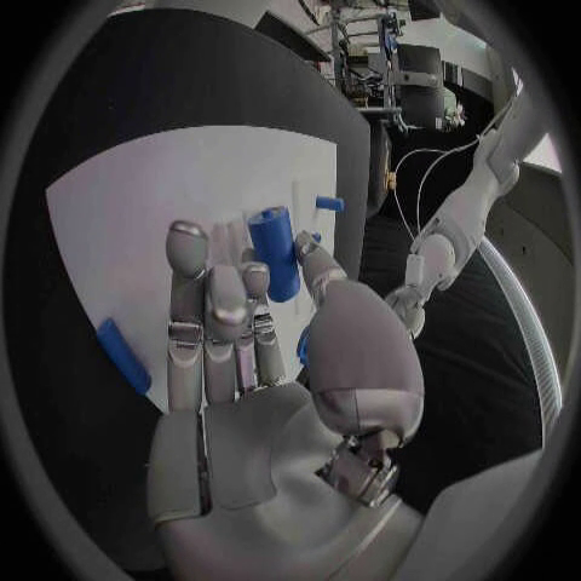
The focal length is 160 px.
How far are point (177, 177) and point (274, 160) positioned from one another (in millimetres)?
108

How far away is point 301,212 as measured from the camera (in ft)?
0.726

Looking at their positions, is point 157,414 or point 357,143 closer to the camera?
point 157,414

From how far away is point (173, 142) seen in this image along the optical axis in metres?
0.080

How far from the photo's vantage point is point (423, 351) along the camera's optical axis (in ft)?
2.611

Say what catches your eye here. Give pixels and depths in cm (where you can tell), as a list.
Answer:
- small blue pin [329, 203]: 22.4 cm
- short blue bar [125, 354]
- blue cylinder [275, 253]: 12.8 cm

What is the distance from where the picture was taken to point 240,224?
14.9cm

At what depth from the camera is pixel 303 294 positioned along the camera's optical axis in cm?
28.6

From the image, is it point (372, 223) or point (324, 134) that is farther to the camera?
point (372, 223)

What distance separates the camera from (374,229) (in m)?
2.192

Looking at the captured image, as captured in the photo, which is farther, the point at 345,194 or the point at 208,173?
the point at 345,194

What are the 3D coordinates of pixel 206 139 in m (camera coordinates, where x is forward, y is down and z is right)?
(0.099, -0.096, -0.065)

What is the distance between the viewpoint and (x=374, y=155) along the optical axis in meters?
1.025

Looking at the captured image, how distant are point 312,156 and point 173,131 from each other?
0.198 meters

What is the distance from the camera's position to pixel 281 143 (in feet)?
0.531

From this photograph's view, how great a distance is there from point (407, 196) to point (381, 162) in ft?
5.873

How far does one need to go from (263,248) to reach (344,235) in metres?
0.364

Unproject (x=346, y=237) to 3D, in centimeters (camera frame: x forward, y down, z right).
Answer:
(45.5, -12.5, 17.7)
